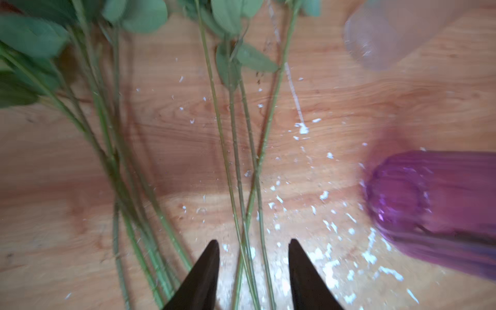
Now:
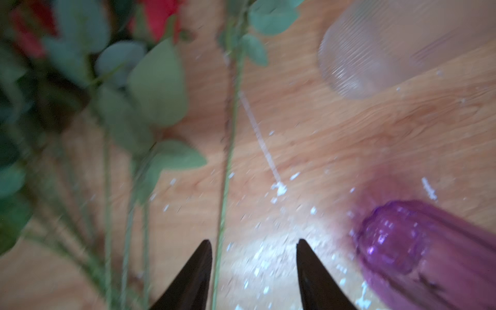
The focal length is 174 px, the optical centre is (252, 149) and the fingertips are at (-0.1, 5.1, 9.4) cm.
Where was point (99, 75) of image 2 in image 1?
out of view
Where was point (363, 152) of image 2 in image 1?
[374, 113]
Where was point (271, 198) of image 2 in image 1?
[294, 134]
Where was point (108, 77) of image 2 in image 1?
out of view
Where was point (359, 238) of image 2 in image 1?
[369, 191]
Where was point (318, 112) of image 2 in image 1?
[340, 72]
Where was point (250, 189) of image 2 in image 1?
[275, 122]
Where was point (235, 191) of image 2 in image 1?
[261, 121]
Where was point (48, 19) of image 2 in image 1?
out of view
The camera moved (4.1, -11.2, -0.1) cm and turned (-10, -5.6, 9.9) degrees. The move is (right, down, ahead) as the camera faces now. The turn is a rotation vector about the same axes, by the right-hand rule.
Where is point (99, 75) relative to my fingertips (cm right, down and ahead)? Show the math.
Match in image 1: out of view, so can't triangulate
Depth by eye ≈ 15.0 cm
Right of the camera ≈ -13.2 cm
Down from the camera ≈ -6.0 cm
From the fingertips = (right, down, depth) − fingertips = (-13.2, -6.0, 15.0) − (-0.1, 5.1, 9.4) = (-13.1, -11.1, 5.6) cm
Between the fingers? no
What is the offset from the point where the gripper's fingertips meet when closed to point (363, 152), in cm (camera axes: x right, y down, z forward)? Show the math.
Match in image 1: (374, 113)
Lens distortion: small
Without the rotation = (374, 113) rotated by (10, 5.6, -9.9) degrees = (399, 50)
Parallax in y = 50 − 152 = -102 px
Pixels from centre = 50 − 149 = -99 px
Depth = (focal length × move down − pixels from centre × move ahead) ÷ parallax = (174 × (-11.2) − (-99) × (-0.1)) ÷ (-102) = (-1948.8 − 9.9) ÷ (-102) = -1958.7 ÷ (-102) = 19.2 cm
Right of the camera = (x − centre x) × depth ÷ focal length = (363 − 252) × 19.2 ÷ 174 = 12.2 cm
Down from the camera = (y − centre y) × depth ÷ focal length = (152 − 149) × 19.2 ÷ 174 = 0.3 cm
From the fingertips = (right, down, depth) − fingertips = (12.2, 0.3, 19.2) − (-0.1, 5.1, 9.4) = (12.3, -4.8, 9.8) cm
Between the fingers? no
